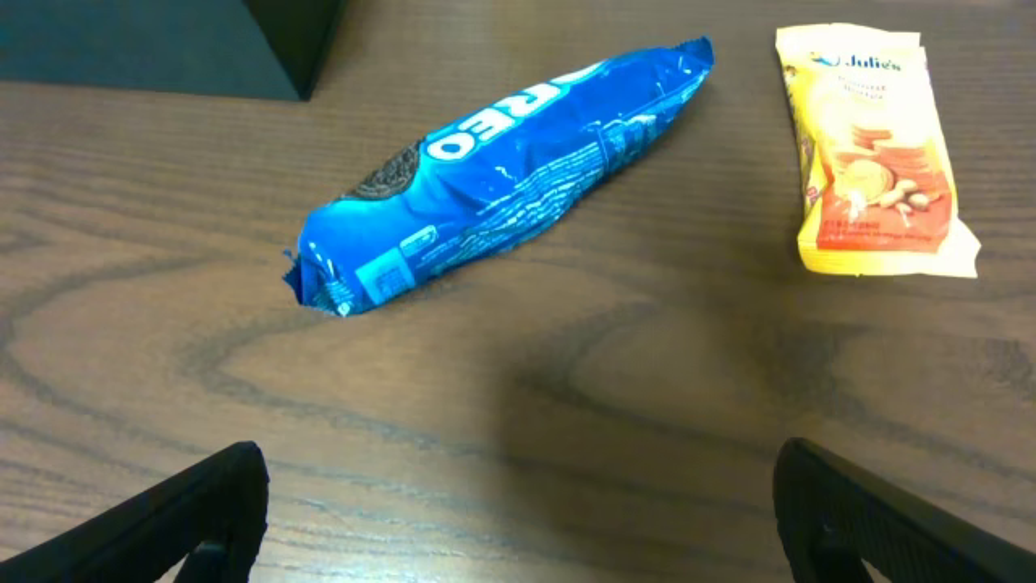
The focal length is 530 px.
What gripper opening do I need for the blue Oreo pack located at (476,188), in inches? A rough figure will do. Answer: 2 in
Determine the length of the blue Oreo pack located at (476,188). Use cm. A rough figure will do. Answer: 17 cm
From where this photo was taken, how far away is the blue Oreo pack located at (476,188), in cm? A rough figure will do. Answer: 19 cm
